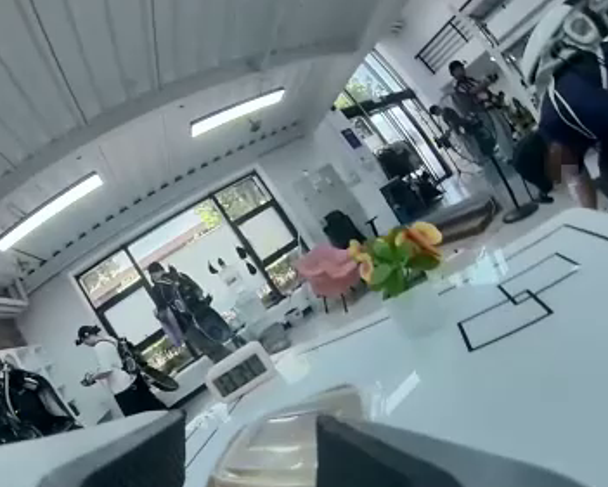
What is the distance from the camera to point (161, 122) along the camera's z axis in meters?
2.420

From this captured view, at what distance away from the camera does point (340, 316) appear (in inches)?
116.01

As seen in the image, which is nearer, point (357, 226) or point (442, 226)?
point (442, 226)

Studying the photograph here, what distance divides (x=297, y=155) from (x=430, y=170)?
2308mm

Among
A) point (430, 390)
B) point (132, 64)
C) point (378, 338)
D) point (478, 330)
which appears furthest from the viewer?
point (132, 64)

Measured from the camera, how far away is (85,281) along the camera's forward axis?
2.895 metres

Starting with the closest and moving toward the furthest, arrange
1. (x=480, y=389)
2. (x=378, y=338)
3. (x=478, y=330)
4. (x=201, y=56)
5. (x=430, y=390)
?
1. (x=480, y=389)
2. (x=430, y=390)
3. (x=478, y=330)
4. (x=378, y=338)
5. (x=201, y=56)

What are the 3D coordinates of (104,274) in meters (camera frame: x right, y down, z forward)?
(-2.790, 0.357, 3.030)

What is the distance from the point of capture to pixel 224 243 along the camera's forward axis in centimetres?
372.7

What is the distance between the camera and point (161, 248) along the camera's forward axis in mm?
3400

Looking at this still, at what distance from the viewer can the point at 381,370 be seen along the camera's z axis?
29.6cm

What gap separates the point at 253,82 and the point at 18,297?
419.7 centimetres

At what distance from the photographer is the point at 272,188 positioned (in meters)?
4.068

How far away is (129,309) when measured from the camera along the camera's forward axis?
3.079 m

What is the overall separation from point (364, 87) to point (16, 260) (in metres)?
5.980

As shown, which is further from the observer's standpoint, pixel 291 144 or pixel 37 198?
pixel 291 144

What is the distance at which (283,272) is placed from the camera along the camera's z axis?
12.800 ft

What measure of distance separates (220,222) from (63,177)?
217.6 centimetres

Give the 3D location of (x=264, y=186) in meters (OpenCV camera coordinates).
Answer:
(-0.606, -0.905, 4.094)

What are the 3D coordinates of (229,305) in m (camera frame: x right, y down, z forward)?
(-1.038, 0.866, 3.490)

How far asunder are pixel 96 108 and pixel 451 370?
2.672m

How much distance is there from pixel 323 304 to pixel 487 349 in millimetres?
3437

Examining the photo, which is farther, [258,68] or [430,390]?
[258,68]
